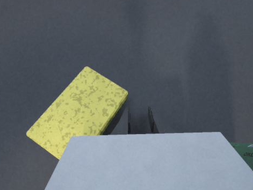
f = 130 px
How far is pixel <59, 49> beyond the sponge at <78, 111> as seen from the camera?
Around 5.4cm.
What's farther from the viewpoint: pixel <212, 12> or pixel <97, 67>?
Pixel <212, 12>.
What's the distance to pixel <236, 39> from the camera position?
Around 22.3cm.
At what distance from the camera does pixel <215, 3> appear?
Around 25.1cm.
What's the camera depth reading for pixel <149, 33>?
Around 21.6cm.
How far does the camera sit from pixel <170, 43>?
Around 21.2cm.
